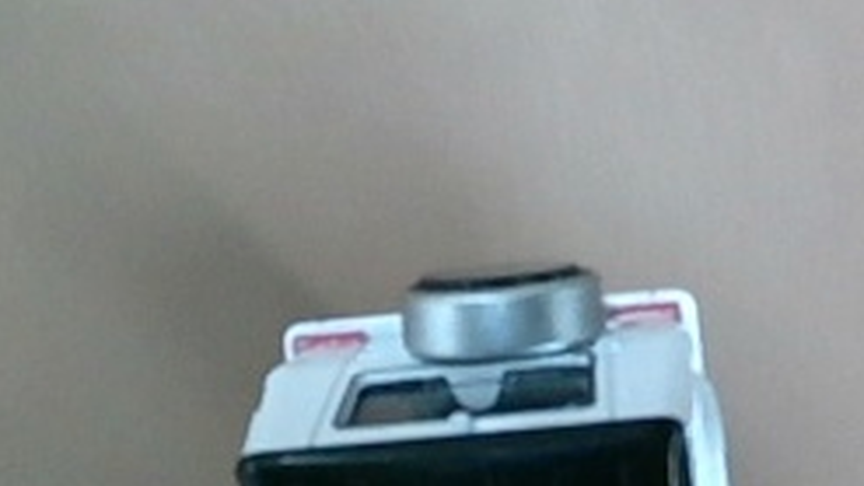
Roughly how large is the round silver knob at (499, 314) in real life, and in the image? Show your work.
Real size ≈ 2.2 cm
Endpoints: (402, 322), (605, 306)
Apparent size = √((605 − 402)² + (322 − 306)²) = 204 px
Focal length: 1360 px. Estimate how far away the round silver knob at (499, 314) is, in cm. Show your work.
Distance from the camera = focal length × real size / apparent size = 1360 × 2.2 / 204 = 14.7 cm
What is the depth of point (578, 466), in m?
0.127
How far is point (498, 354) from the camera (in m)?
0.142
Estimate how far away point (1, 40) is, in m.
0.327
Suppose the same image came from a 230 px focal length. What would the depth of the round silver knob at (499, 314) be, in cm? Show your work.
Distance from the camera = focal length × real size / apparent size = 230 × 2.2 / 204 = 2.5 cm
